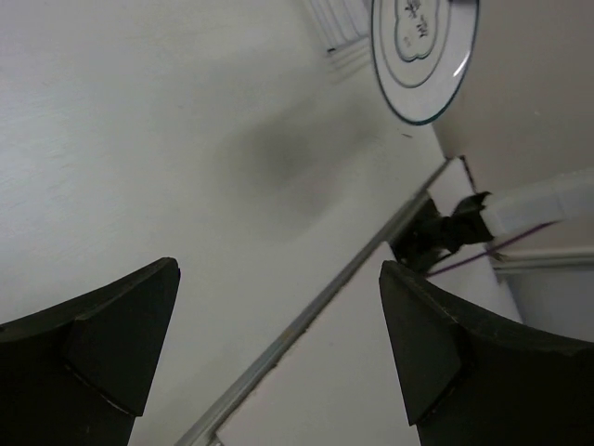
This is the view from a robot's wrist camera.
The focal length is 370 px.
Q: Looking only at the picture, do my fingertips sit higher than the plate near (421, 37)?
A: No.
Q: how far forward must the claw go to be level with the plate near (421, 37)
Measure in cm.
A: Close to 26.2 cm.
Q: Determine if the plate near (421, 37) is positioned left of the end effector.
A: no
